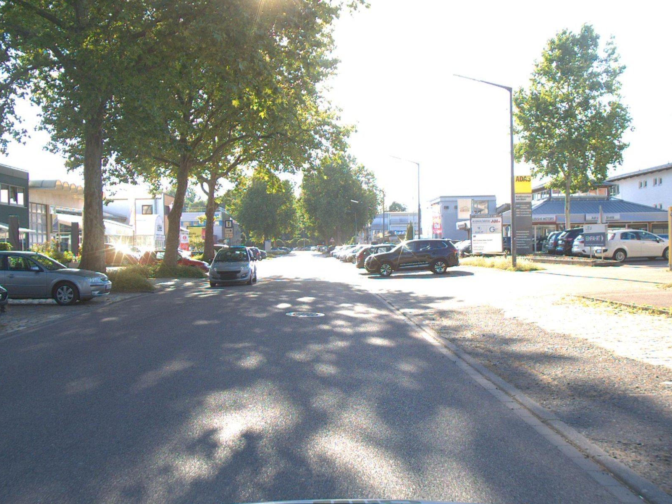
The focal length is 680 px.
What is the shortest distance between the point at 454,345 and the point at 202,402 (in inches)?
194

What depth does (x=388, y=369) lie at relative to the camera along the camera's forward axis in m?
8.73

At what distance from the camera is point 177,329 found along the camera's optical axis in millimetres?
12726

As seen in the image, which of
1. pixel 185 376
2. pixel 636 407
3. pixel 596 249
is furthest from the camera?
pixel 596 249

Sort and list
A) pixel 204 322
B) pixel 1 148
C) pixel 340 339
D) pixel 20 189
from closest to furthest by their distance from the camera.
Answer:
1. pixel 340 339
2. pixel 204 322
3. pixel 1 148
4. pixel 20 189

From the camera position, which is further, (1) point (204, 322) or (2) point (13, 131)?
(2) point (13, 131)

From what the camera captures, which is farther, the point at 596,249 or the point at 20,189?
the point at 20,189

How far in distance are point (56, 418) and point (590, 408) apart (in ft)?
16.6

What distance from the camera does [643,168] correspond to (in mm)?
69008

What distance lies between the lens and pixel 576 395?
277 inches

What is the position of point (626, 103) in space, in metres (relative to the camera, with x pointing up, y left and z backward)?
(8.66, -17.85, -41.73)

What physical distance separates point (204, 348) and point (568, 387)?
17.5 ft

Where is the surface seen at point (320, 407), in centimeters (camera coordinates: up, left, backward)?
(-146, 15, -670)

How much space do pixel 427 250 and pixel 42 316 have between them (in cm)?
2080

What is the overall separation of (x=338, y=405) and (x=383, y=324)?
682 centimetres

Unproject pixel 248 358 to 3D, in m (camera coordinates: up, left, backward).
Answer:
(-1.40, 1.22, -9.36)

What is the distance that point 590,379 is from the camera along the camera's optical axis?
7601 millimetres

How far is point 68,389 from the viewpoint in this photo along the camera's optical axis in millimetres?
7725

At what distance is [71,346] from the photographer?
11.2 meters

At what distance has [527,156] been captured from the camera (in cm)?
4391

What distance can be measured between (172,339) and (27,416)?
198 inches

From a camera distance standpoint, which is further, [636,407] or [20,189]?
[20,189]

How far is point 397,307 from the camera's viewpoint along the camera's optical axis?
16.9 meters
